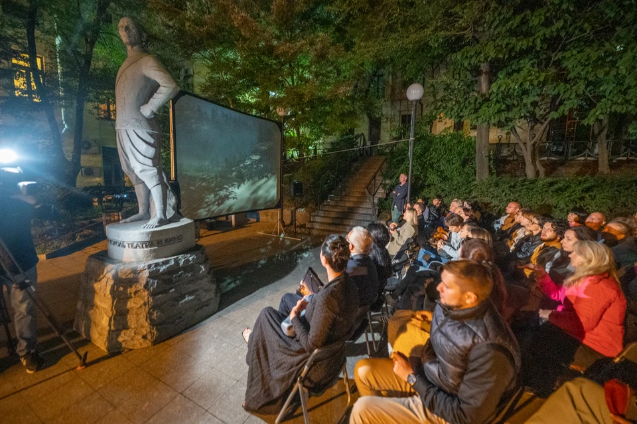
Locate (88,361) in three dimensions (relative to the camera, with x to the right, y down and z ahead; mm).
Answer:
(-2355, 1532, 2760)

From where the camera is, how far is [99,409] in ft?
7.22

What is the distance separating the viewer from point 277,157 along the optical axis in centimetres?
712

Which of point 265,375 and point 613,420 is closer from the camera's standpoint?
point 613,420

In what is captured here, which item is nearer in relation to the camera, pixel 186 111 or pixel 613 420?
pixel 613 420

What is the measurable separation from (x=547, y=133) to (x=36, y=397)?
19439mm

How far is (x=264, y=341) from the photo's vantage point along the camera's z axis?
7.16 ft

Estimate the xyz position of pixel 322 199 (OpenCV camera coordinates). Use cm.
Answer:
(14, -50, 1045)

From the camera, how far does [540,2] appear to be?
6.35m

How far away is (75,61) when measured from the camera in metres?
10.0

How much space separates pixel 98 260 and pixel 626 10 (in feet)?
33.9

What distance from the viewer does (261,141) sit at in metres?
6.48

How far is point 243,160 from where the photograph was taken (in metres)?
6.00

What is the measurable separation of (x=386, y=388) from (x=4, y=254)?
356cm

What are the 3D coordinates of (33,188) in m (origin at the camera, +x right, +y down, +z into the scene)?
(-2.74, -0.23, 2.59)

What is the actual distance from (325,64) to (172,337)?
895 cm

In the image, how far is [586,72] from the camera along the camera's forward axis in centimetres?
568

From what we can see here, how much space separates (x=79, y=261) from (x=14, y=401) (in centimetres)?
426

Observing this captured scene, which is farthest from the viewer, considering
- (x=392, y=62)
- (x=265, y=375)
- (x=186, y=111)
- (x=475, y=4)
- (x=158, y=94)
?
(x=392, y=62)

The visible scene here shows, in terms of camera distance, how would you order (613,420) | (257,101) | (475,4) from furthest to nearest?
(257,101)
(475,4)
(613,420)

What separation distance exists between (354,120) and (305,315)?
30.1 ft

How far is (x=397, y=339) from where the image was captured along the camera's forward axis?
2.20 metres

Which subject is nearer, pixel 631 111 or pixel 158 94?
pixel 158 94
